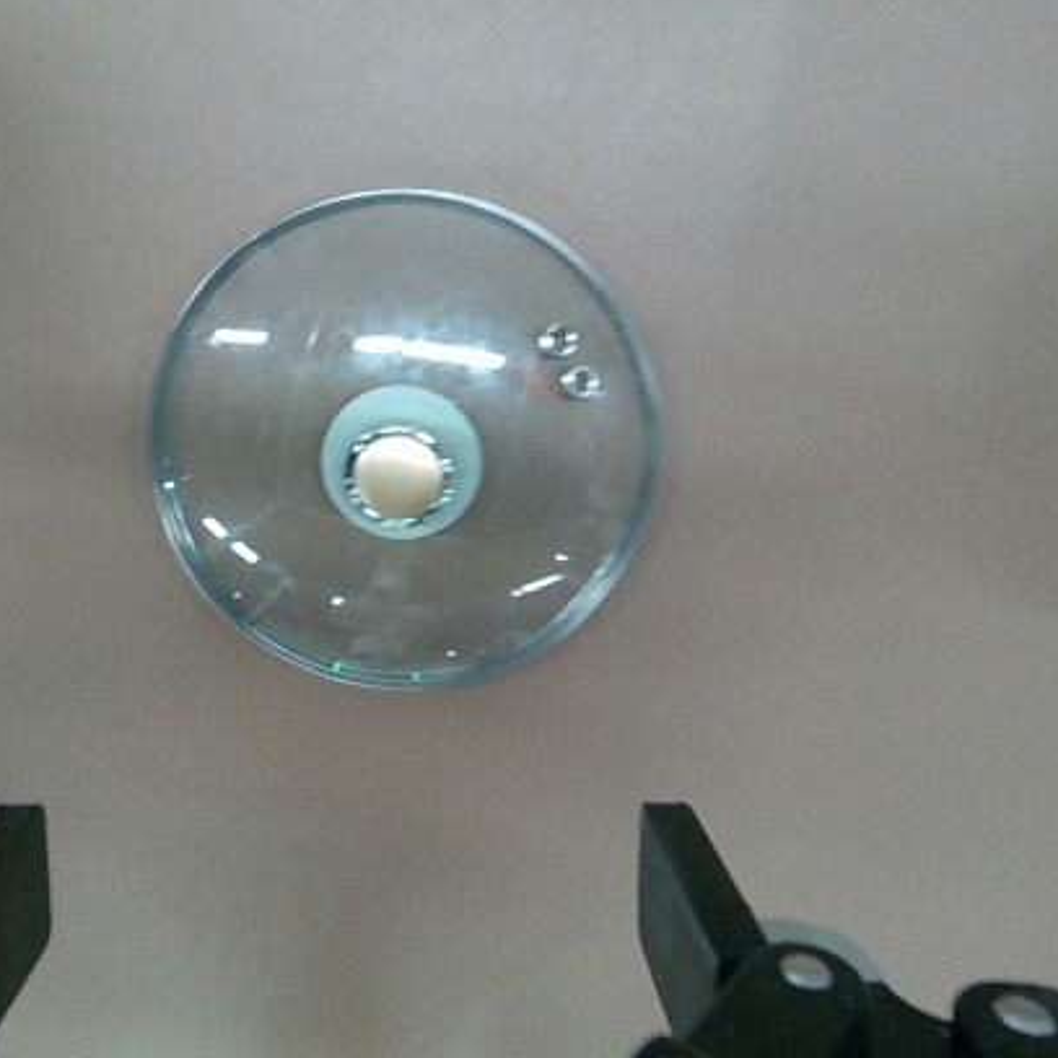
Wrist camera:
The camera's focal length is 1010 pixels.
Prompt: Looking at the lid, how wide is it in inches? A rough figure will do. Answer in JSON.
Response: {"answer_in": 9}

